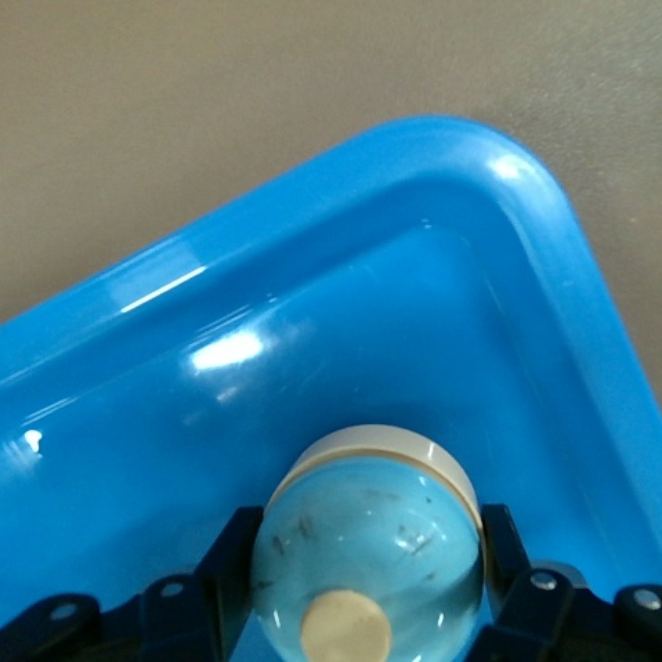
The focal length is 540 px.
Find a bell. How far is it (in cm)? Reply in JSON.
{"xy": [369, 545], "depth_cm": 11.7}
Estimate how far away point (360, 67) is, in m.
0.15
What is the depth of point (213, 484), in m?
0.17
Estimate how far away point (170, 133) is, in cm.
15.8
